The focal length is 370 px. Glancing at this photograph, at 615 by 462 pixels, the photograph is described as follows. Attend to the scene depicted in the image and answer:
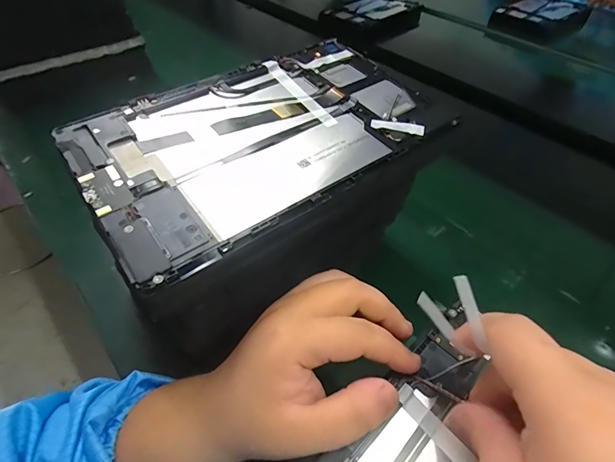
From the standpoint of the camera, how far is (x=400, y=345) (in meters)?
0.194

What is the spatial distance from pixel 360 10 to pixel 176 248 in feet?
3.189

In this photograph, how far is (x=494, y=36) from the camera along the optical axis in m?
0.999

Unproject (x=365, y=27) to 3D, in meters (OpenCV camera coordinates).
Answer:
(0.139, -0.493, 0.905)

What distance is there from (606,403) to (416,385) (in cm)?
9.3

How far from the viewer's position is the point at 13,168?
0.544 metres

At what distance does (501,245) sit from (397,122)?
0.864 ft

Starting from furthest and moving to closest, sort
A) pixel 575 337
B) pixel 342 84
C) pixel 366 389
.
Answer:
pixel 575 337 > pixel 342 84 > pixel 366 389

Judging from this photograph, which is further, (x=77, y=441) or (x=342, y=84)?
(x=342, y=84)

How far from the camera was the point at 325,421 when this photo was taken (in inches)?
6.64

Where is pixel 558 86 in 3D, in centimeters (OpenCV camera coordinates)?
(88.4, -50.9, 131.7)

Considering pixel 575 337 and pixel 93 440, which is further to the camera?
pixel 575 337

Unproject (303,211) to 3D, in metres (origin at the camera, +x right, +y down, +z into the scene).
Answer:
(-0.002, -0.011, 0.210)

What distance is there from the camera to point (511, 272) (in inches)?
16.45

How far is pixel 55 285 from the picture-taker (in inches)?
49.59

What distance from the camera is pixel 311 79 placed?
0.293 m

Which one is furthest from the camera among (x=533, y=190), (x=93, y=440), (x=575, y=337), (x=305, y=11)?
(x=305, y=11)

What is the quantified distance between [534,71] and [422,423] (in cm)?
157.5

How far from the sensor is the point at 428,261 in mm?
406

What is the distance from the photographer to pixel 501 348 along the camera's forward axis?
14.0 centimetres

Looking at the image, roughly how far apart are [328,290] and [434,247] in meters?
0.263

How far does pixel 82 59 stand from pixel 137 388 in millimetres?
587

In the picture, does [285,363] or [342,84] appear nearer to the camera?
[285,363]
